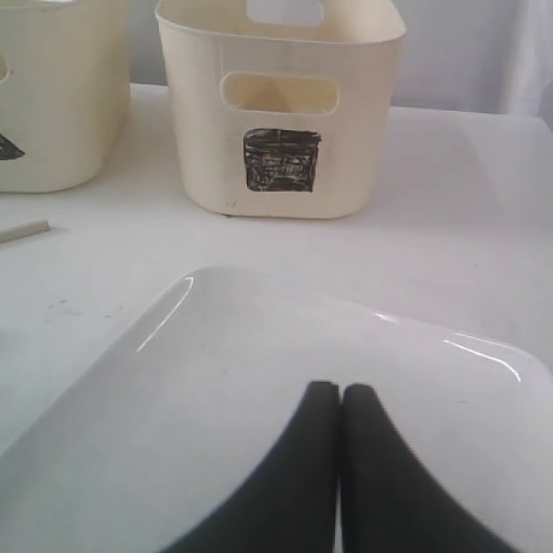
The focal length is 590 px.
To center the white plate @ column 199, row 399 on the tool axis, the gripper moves 75 millimetres left and 110 millimetres down.
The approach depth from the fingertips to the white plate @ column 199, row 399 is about 179 millimetres.
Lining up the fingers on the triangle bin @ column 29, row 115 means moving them 226 millimetres left and 21 millimetres up.
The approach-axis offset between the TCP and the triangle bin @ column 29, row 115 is 357 millimetres.
